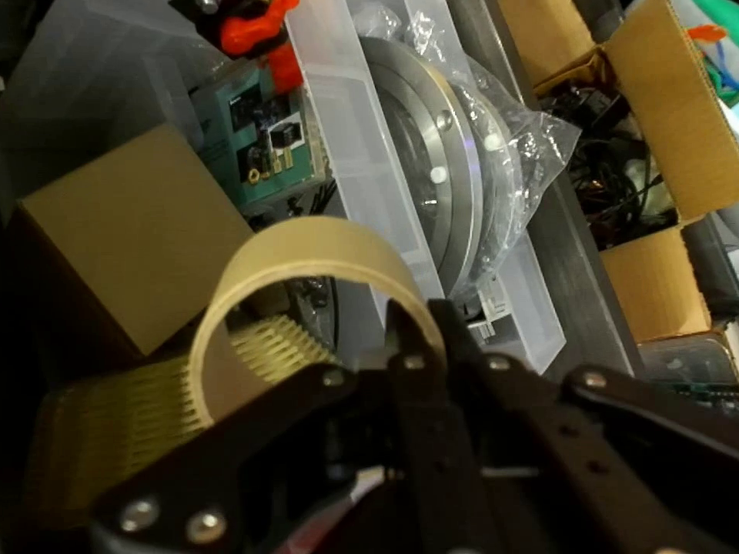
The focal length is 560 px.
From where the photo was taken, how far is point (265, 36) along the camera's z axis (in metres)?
0.27

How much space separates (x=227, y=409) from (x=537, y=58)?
61.3 cm

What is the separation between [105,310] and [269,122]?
0.481ft

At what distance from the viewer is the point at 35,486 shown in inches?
11.81

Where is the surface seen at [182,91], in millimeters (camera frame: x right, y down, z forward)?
(-120, -119, 354)

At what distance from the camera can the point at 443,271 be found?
350 mm

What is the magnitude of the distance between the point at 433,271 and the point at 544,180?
0.08m

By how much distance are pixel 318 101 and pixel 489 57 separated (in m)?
0.18

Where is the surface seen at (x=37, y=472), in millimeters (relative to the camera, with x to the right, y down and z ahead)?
(-186, 110, 303)

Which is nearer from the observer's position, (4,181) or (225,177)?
(225,177)

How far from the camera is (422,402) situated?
10.8 cm

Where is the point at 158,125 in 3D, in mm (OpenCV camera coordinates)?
(-125, -89, 324)

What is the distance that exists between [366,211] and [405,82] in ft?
0.34

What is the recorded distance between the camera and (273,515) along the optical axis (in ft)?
0.33

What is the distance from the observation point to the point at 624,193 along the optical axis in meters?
0.65

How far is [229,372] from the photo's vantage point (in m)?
0.18

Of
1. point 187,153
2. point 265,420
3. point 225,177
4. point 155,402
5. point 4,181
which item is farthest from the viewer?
point 4,181

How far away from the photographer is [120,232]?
0.29 meters

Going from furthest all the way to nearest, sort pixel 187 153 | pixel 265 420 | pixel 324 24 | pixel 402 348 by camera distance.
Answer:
pixel 187 153
pixel 324 24
pixel 402 348
pixel 265 420

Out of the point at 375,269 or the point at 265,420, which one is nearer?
the point at 265,420

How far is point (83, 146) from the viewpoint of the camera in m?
0.42

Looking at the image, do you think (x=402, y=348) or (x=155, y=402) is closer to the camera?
(x=402, y=348)

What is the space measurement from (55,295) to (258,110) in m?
0.16
